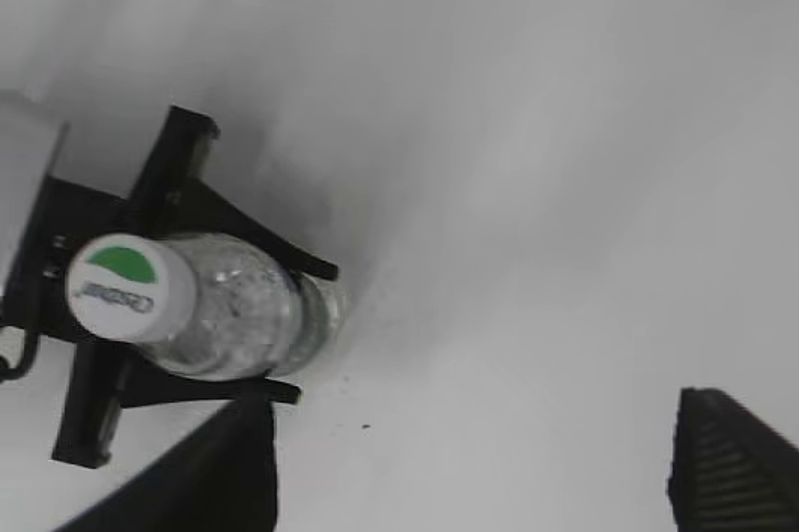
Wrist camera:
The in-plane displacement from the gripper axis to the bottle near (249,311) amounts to 8.0cm to the left and 4.4cm down.
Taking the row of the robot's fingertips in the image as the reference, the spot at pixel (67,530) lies below it.
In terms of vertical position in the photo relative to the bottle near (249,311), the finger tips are further down.
